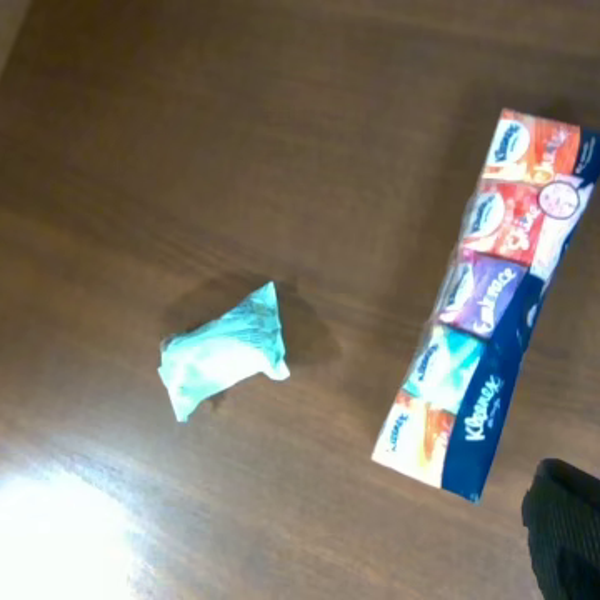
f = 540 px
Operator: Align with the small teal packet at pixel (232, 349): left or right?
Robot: Left, as far as I can tell.
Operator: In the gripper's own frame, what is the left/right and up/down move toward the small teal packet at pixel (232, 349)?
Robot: Move 0.025m left and 0.151m down.
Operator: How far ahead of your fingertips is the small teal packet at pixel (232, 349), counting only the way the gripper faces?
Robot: 0.299m forward.
